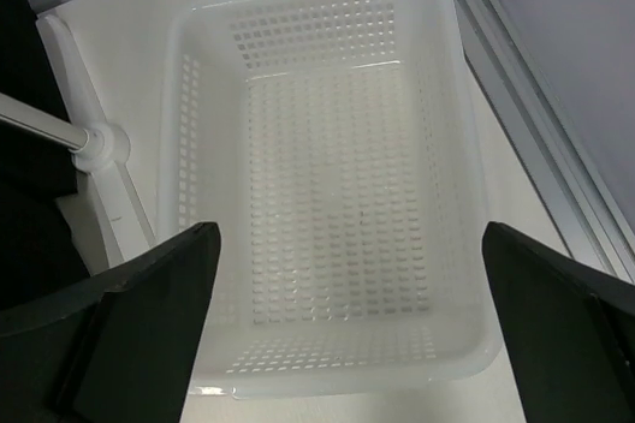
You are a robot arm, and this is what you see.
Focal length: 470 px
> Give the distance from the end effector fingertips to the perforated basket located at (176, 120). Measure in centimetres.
31.0
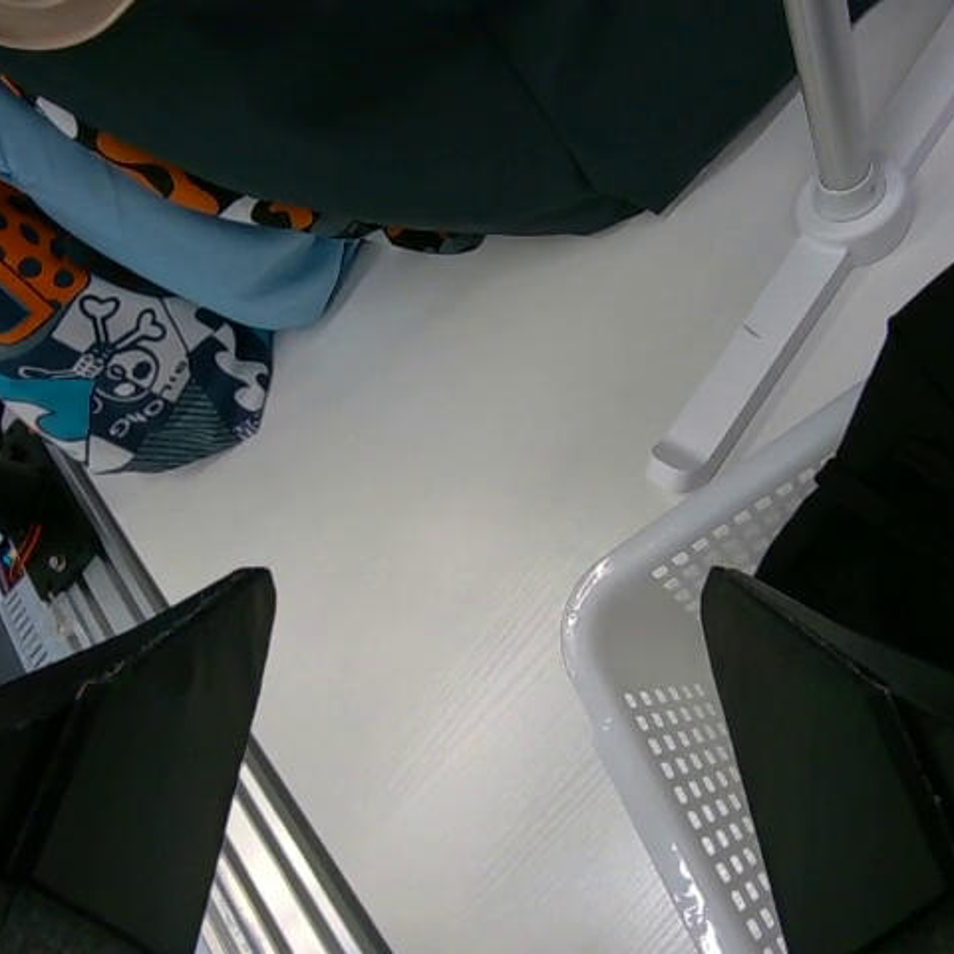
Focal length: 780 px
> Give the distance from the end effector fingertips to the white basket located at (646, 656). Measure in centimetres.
21.7
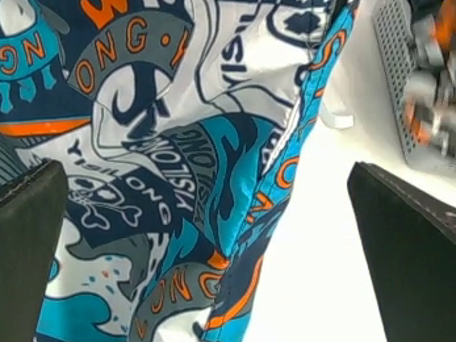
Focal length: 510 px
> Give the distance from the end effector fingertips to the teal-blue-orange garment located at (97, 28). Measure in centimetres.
18.1
